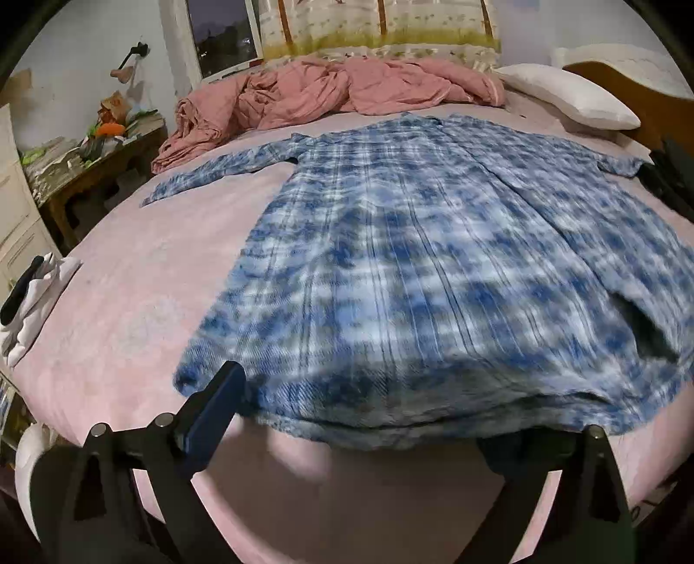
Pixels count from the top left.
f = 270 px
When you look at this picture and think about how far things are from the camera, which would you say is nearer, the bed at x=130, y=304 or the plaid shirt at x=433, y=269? plaid shirt
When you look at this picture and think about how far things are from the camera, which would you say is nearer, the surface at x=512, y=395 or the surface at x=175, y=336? surface at x=512, y=395
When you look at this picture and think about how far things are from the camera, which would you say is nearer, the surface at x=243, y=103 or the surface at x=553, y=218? surface at x=553, y=218
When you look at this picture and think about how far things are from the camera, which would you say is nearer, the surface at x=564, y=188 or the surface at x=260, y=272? surface at x=260, y=272
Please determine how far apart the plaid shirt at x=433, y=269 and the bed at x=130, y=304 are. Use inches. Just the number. 11.1
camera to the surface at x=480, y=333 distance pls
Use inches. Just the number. 4.6
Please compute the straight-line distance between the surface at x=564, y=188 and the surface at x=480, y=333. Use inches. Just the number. 11.4
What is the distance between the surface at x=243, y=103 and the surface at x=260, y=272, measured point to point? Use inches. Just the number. 42.6
